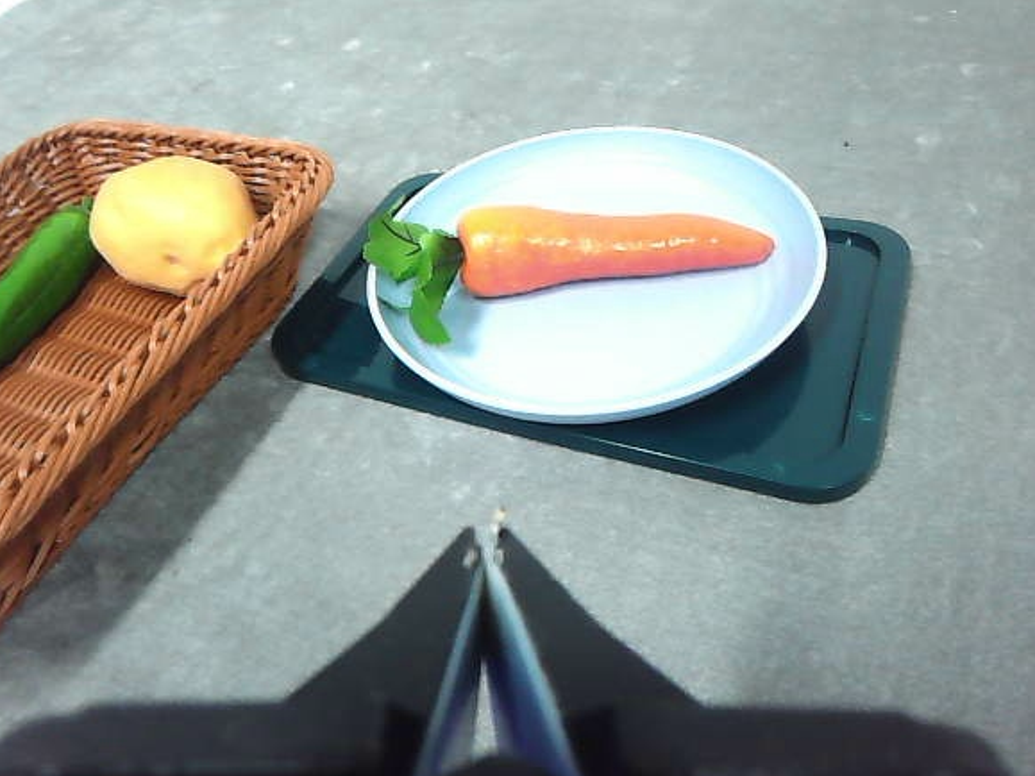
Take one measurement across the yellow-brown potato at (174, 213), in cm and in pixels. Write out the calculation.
Real size ≈ 7.2 cm
Opposite edges: (113, 267), (226, 168)
Size in the image = √((226 − 113)² + (267 − 168)²) = 150 px
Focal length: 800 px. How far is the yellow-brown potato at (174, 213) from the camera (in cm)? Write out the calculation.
Depth = focal length × real size / size in the image = 800 × 7.2 / 150 = 38.4 cm
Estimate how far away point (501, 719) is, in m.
0.11
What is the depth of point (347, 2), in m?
0.66
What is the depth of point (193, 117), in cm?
55.6
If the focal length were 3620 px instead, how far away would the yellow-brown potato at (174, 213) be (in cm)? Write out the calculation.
Depth = focal length × real size / size in the image = 3620 × 7.2 / 150 = 173.8 cm
